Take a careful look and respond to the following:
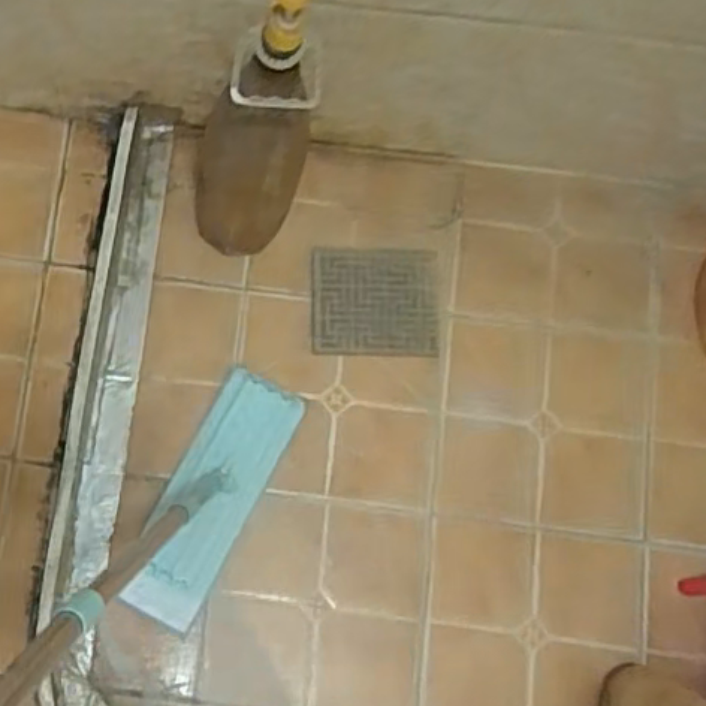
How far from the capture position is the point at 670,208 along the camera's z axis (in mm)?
1468

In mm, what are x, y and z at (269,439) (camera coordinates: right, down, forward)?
(-123, 126, 1213)

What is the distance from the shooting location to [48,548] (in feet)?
3.640

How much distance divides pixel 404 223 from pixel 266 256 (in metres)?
0.218

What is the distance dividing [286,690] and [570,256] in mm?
769

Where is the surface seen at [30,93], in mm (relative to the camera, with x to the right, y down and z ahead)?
(-493, -391, 1284)

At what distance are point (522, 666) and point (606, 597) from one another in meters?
0.157

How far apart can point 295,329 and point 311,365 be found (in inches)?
2.36

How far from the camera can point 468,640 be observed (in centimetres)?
117.6

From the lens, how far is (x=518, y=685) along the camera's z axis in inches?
45.87

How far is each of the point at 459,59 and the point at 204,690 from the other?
89.5cm

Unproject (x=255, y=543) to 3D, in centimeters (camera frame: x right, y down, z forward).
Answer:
(-14.2, 27.6, 118.9)

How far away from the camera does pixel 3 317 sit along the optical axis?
1207 millimetres

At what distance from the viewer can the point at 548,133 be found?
52.30 inches

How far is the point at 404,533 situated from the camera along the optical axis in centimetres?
120.0

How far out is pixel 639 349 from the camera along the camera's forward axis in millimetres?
1360

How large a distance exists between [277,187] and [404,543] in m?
0.510

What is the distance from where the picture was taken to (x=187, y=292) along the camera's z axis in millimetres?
1282
